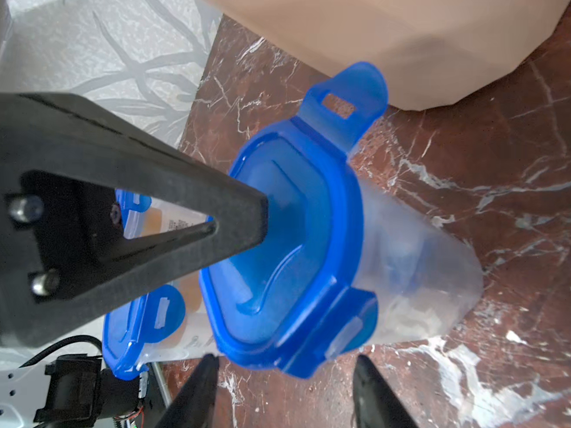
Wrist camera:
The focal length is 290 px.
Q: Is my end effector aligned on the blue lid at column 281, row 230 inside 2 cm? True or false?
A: False.
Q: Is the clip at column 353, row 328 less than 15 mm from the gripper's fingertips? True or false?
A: False.
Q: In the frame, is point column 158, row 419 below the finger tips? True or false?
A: True.
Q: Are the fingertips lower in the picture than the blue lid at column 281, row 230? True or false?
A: True.
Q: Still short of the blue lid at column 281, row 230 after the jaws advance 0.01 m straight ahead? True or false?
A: True.
